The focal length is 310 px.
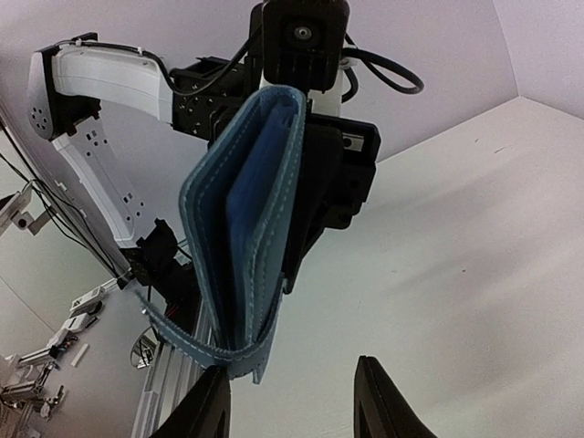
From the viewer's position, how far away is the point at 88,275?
48.11 inches

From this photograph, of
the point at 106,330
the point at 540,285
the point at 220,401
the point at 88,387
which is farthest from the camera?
the point at 106,330

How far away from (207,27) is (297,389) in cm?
57.6

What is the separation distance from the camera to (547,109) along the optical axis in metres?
0.431

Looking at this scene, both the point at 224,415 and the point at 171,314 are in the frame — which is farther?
the point at 171,314

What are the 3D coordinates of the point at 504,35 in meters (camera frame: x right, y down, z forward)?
(0.467, -0.394, 0.476)

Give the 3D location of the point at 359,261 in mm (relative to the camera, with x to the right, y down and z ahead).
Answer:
(99, 56, 413)

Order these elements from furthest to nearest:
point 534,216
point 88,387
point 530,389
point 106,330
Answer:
point 106,330 → point 88,387 → point 534,216 → point 530,389

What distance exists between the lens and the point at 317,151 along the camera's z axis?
0.154 meters

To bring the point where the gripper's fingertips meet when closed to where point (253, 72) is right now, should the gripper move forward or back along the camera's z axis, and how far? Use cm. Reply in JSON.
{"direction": "forward", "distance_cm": 13.2}

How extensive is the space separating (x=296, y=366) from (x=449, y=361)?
0.166 metres

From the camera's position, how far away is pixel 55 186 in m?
0.607

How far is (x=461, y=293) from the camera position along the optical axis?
0.289 meters

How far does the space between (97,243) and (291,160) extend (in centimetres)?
76.2

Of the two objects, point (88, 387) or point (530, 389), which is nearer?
point (530, 389)

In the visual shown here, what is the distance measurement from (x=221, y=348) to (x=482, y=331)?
0.865 feet

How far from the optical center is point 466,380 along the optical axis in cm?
21.7

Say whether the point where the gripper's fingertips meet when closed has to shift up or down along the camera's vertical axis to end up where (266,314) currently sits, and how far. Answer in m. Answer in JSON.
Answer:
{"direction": "up", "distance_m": 0.023}

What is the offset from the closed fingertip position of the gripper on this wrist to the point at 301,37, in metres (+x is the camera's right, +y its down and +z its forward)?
(0.007, -0.129, 0.025)

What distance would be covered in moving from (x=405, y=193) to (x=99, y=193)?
1.512 feet

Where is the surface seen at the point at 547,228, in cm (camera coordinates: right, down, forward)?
(30.4, 1.1, 27.7)

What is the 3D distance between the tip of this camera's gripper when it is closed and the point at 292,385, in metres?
0.248

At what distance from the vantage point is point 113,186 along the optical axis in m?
0.392

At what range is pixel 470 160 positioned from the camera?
1.493 feet

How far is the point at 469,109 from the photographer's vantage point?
56.9 centimetres

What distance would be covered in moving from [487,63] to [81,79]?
0.723 meters

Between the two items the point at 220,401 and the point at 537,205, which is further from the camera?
the point at 537,205
